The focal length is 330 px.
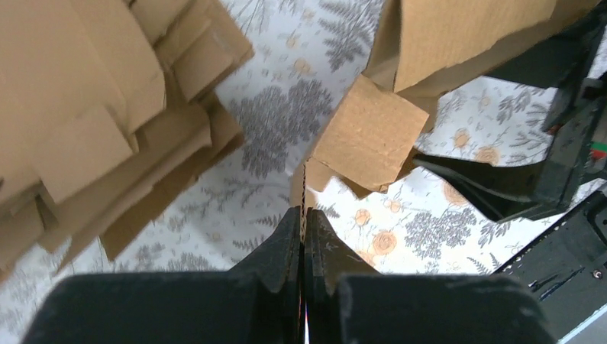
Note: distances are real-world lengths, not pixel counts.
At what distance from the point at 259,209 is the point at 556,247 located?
1.154 ft

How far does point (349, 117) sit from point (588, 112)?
125 mm

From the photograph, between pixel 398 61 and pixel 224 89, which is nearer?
pixel 398 61

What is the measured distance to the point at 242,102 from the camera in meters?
0.343

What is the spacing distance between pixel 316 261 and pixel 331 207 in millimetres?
281

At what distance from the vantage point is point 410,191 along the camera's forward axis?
36.2 cm

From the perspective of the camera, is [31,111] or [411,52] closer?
[411,52]

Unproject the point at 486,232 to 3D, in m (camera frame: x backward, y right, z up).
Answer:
(-0.371, 0.213, -0.070)

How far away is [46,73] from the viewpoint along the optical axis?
0.970 feet

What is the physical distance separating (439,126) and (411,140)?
0.231m

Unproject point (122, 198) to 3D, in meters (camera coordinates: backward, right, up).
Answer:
(-0.305, -0.166, -0.024)

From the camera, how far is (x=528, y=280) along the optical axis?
38.0cm

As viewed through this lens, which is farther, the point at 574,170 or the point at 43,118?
the point at 43,118

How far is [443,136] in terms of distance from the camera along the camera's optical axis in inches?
14.01

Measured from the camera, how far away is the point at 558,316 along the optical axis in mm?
383

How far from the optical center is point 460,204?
36.6 centimetres

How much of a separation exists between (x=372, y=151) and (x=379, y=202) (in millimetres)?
226

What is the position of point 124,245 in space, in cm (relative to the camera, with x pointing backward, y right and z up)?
(-30.3, -16.3, -6.7)

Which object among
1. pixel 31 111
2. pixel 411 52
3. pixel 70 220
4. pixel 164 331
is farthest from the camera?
pixel 70 220

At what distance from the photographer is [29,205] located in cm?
31.9

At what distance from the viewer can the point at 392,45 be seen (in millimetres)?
137

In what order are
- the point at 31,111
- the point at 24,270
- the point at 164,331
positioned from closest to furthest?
the point at 164,331 → the point at 31,111 → the point at 24,270

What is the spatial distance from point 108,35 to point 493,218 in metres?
0.341
